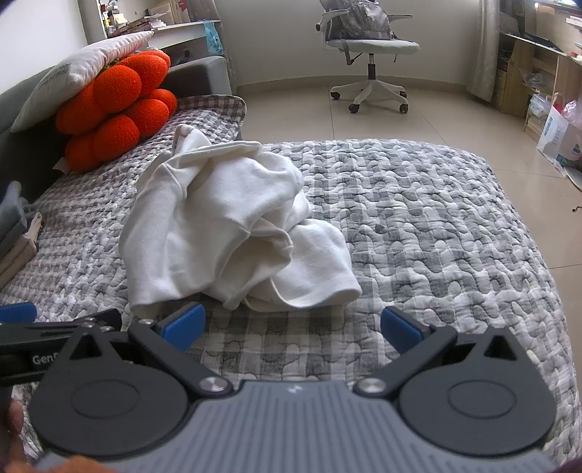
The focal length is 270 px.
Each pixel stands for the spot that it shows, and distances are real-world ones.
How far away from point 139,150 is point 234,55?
1.86 m

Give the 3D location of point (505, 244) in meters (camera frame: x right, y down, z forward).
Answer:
(0.233, 0.003, 0.229)

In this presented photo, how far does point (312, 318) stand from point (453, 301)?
0.12 meters

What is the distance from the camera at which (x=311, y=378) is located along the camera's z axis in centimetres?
17.6

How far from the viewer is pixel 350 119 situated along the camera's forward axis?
1.44 metres

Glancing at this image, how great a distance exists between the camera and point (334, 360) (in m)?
0.18

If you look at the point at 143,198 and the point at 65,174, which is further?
the point at 65,174

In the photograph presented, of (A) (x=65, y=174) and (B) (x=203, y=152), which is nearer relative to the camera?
(B) (x=203, y=152)

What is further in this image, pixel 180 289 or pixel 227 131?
pixel 227 131

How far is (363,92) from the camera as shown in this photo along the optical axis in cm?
150.2

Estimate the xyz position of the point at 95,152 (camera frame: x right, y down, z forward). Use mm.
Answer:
(-493, -222, 520)

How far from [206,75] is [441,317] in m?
0.85

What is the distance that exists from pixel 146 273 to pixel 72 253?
30.5 cm

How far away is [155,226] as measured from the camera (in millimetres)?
185

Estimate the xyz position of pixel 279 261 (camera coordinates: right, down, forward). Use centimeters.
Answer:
(-1.0, 1.6, 21.7)

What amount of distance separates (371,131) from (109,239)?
4.458 ft

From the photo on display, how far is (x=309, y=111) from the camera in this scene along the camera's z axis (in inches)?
62.51

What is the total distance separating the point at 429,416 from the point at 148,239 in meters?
0.20

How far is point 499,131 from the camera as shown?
1.29m

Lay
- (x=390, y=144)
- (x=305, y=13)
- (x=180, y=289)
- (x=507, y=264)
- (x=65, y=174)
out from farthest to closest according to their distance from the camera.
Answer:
(x=305, y=13), (x=65, y=174), (x=390, y=144), (x=507, y=264), (x=180, y=289)

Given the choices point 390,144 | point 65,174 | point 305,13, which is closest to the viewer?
point 390,144

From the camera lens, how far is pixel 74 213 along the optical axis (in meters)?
0.41

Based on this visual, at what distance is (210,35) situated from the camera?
1399mm
